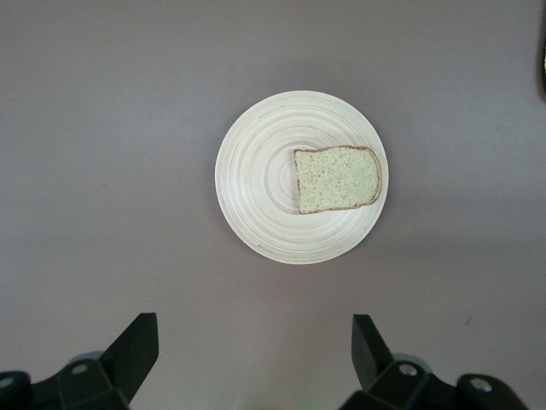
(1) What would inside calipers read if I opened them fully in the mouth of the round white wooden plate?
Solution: Around 0.285 meters
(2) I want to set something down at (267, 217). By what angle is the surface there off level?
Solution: Around 17°
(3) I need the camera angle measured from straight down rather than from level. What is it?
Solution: Around 9°
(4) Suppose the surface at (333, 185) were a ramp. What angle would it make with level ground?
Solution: Around 12°
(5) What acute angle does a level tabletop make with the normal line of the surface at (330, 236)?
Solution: Around 73°
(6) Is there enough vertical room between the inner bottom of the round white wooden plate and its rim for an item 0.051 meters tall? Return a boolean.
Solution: False
